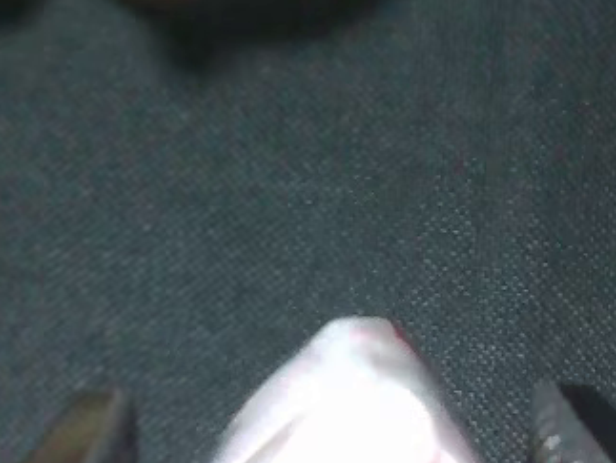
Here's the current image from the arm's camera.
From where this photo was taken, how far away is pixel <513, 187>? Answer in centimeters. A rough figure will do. 28 centimeters.
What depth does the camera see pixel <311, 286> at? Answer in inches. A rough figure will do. 11 inches.
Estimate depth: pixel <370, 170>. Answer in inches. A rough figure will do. 11 inches.
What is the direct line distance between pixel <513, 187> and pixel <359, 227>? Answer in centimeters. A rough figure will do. 4 centimeters.
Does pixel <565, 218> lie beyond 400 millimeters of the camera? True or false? False.
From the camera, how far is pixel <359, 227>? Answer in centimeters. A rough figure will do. 28 centimeters.
